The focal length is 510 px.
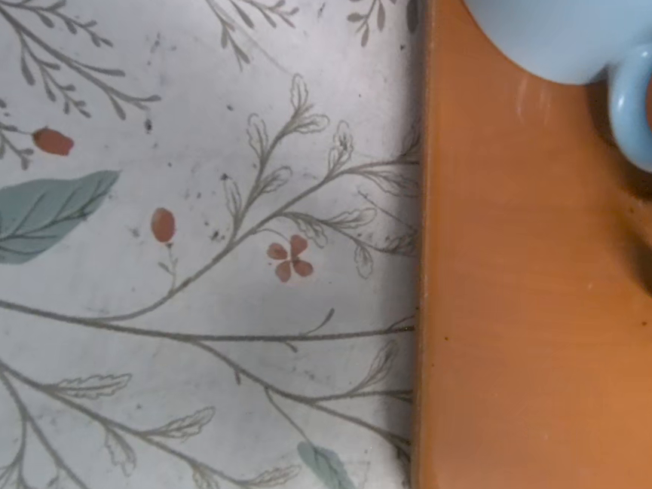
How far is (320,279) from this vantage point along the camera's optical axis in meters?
0.14

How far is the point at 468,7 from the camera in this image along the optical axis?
15.4 cm

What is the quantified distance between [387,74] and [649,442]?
0.446ft

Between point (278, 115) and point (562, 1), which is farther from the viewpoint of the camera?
point (278, 115)

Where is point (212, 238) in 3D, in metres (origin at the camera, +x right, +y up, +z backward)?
(-0.028, 0.001, -0.142)

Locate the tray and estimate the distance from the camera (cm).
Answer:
[530, 283], 14.7 cm

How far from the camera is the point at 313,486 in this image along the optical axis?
0.14m

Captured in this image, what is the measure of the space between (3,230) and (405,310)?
4.04 inches

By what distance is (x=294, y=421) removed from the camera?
0.14 meters

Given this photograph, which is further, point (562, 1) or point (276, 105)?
point (276, 105)

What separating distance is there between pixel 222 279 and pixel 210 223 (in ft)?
0.05

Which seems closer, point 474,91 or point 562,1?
point 562,1

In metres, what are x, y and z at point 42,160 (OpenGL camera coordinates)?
(-0.067, 0.019, -0.139)

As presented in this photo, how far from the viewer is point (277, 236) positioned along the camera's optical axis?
14.5 centimetres

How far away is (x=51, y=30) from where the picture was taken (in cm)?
14.2

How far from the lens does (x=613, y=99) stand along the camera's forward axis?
0.447 feet

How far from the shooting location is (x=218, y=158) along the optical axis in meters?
0.14

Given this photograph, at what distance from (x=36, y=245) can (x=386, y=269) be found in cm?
8.8
